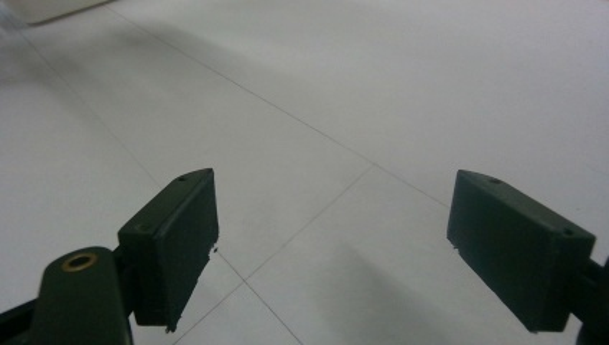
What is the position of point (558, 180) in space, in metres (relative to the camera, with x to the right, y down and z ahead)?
(0.132, 0.004, 0.160)

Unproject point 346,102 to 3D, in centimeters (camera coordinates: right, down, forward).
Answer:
(3.0, -4.9, 21.5)

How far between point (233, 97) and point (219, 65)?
0.051 meters

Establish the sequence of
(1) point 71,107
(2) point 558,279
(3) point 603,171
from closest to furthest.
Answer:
(2) point 558,279
(3) point 603,171
(1) point 71,107

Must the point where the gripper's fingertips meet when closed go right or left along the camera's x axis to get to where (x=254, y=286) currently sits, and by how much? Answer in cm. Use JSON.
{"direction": "left", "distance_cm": 3.0}

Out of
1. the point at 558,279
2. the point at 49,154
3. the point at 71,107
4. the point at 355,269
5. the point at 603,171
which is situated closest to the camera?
the point at 558,279

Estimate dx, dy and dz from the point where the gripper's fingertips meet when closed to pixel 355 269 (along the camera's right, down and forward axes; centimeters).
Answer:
(1.4, 3.4, 2.5)

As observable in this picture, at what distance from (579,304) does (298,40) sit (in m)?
0.268

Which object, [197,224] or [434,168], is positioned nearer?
[197,224]

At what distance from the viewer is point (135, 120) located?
22.0cm

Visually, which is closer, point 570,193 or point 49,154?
point 570,193

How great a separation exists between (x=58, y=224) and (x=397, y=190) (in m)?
0.181

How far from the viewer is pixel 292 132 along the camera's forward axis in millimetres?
198

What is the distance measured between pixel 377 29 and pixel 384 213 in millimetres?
199

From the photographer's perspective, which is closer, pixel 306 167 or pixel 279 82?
pixel 306 167

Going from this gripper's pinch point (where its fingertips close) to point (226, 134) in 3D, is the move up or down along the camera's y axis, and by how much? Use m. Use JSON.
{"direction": "up", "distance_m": 0.034}

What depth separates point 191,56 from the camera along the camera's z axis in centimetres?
27.5

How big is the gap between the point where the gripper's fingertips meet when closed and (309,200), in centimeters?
5.1

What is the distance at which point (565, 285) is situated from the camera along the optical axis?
64 mm

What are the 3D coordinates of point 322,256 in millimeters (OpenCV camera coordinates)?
(9, 38, 142)

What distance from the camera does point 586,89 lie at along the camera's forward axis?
20.6cm

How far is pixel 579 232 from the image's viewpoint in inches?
2.48

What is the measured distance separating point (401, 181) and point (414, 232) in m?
0.031

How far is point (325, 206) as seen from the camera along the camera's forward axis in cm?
16.0

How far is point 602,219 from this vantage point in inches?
5.64

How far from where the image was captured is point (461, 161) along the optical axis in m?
0.173

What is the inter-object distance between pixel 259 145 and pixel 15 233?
0.137m
